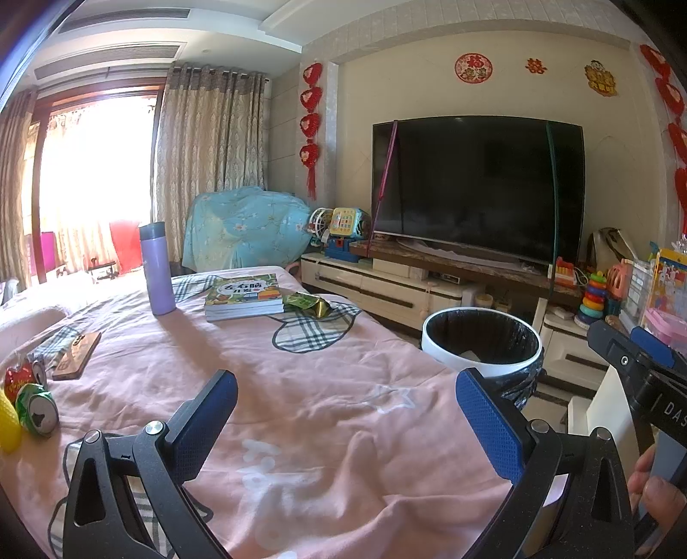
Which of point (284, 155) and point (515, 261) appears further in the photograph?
point (284, 155)

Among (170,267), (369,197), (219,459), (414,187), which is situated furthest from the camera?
(170,267)

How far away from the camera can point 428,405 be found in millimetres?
265

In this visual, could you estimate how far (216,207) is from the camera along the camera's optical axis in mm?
1863

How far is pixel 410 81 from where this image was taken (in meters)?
1.276

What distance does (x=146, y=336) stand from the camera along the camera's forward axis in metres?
0.374

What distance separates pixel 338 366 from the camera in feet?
1.121

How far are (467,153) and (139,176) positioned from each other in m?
3.367

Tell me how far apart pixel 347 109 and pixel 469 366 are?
2.039 meters

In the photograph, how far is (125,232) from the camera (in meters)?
2.405

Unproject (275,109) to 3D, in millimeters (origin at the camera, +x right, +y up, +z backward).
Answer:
(-727, 1901, -2168)

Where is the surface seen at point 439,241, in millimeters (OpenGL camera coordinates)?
(505, 294, -1358)

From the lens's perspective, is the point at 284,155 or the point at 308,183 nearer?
the point at 308,183

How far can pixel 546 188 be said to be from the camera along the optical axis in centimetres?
86.4

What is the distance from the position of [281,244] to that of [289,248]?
6.7 cm

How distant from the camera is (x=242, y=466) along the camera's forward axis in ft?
0.606

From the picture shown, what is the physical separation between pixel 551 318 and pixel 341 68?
2266 millimetres

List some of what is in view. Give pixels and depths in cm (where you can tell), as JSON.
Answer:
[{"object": "pink cloth", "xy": [301, 409], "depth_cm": 26.4}, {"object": "crushed green drink can", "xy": [37, 413]}, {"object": "red can", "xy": [19, 376]}, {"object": "tall lilac flask", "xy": [156, 269], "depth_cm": 44.4}]
